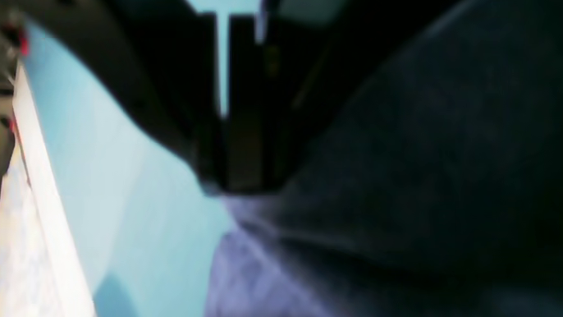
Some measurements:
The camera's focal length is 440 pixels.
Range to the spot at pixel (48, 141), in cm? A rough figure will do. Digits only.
64
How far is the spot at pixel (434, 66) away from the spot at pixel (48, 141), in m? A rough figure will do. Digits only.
0.63
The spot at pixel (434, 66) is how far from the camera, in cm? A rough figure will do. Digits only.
16
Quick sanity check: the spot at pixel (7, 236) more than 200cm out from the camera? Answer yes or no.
no
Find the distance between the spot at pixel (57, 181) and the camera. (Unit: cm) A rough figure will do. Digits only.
60
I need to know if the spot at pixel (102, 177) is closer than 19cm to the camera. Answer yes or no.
no
